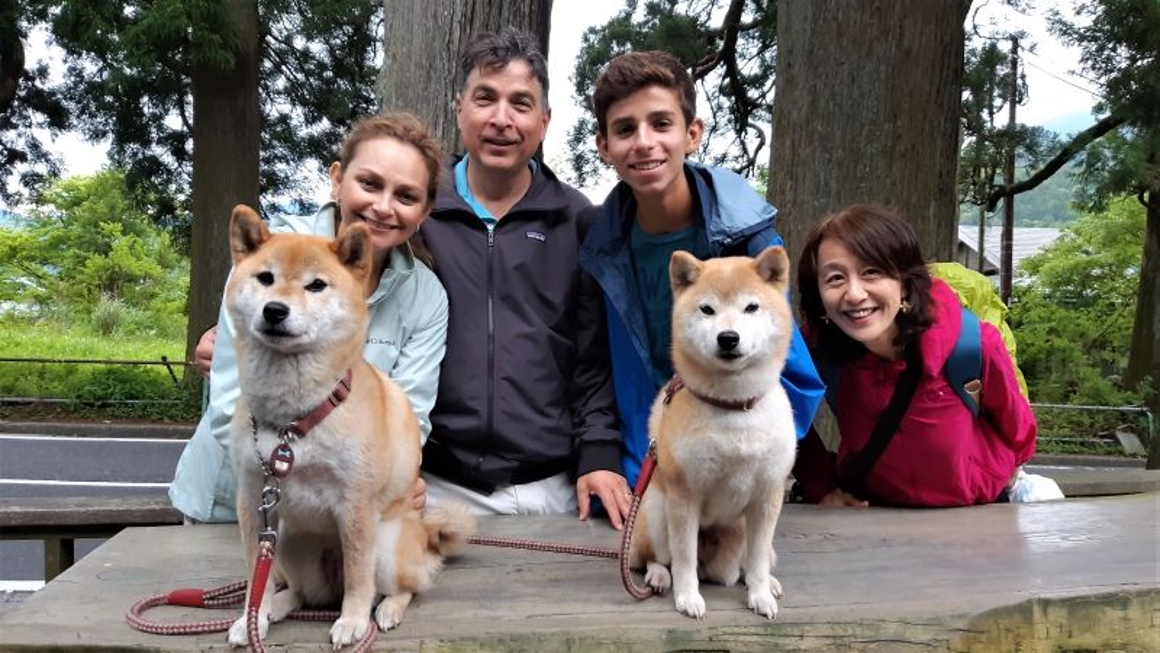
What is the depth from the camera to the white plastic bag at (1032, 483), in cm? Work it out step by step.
Edge pixels: (1007, 494), (1063, 493)
True size across the line of sight ≈ 19.9 cm
Apparent size = √((1063 − 1007)² + (494 − 493)²) = 56 px
Focal length ≈ 830 px
Depth = focal length × true size / apparent size = 830 × 19.9 / 56 = 294.9 cm
